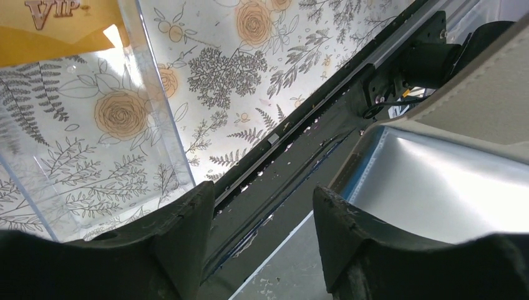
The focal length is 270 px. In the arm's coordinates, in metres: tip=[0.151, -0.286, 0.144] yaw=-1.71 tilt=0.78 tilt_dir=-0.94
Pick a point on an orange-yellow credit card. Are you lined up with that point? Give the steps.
Orange-yellow credit card: pixel (50, 28)
Spot straight below the gripper: (181, 131)
Error right in the image ≈ -0.080 m
Error up in the image ≈ 0.085 m
Image right, in the arm's axes = (cos(yaw), sin(yaw)) = (cos(-1.71), sin(-1.71)) = (-0.139, -0.990)
Image up, in the arm's axes = (-sin(yaw), cos(yaw)) = (0.990, -0.139)
Move = error right · image right + error up · image up = -0.080 · (-0.139, -0.990) + 0.085 · (0.990, -0.139) = (0.095, 0.067) m
Target = tip + move = (0.151, -0.286) + (0.095, 0.067) = (0.246, -0.219) m
Distance to move = √(0.095² + 0.067²) = 0.116 m
Lined up (within 0.02 m)? 0.116 ≥ 0.02, so no
